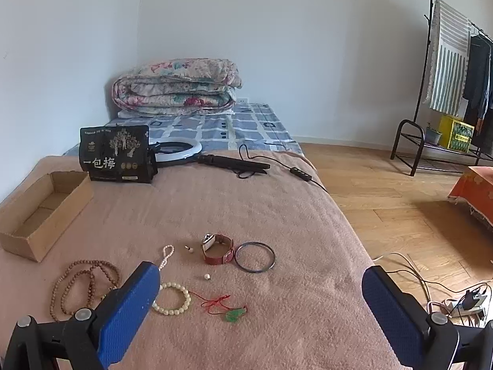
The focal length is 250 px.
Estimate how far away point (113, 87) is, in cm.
110.6
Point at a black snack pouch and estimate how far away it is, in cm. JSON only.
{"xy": [114, 154], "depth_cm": 57.4}
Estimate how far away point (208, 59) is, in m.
1.20
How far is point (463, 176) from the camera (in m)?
1.16
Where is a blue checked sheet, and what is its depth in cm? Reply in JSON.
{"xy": [255, 127], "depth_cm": 119.0}
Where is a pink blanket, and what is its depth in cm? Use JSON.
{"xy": [308, 360], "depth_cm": 25.5}
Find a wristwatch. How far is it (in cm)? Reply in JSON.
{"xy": [209, 239], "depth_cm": 41.6}
